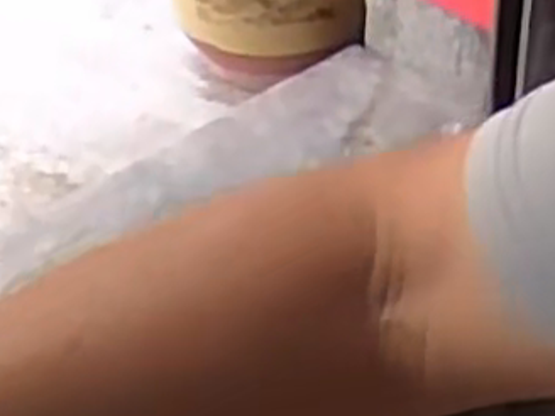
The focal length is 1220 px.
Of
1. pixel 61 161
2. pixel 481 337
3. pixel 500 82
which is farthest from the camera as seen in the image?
pixel 61 161

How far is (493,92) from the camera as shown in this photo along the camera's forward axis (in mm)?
1196

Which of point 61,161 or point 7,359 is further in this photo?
point 61,161

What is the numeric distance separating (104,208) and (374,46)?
1.194ft

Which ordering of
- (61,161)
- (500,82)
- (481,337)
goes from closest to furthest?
1. (481,337)
2. (500,82)
3. (61,161)

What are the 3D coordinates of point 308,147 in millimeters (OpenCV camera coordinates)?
(31, -60, 1209)

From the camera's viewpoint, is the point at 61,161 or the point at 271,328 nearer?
the point at 271,328

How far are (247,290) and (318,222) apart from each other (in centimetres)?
3.0

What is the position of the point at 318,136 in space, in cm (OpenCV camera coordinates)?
(4.1, -7.1, 120.0)

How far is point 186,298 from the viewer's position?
36.6cm

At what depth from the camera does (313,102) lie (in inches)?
49.23

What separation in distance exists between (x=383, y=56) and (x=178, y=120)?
248mm

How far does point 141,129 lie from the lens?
1.368 metres

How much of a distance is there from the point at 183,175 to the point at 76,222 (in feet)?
0.380

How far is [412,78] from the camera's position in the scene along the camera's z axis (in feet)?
4.121

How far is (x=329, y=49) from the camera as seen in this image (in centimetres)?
139.8

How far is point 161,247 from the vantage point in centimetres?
36.5

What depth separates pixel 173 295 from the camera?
1.198 feet

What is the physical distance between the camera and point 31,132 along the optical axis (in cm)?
139.5

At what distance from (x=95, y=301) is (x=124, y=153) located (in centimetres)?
101.1

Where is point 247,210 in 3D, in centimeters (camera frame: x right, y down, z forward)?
(-0.9, 0.1, 37.2)

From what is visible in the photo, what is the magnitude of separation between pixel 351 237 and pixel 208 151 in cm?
82.8
